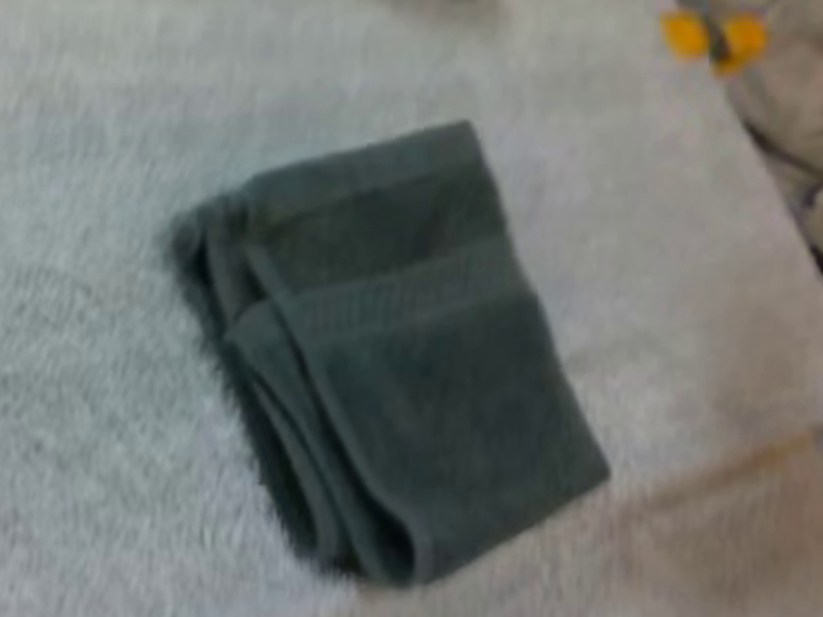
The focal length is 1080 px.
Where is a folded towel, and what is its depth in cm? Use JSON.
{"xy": [391, 348], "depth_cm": 38.2}
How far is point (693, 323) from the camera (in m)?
0.524
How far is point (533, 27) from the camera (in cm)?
55.6
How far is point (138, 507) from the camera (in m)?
0.314
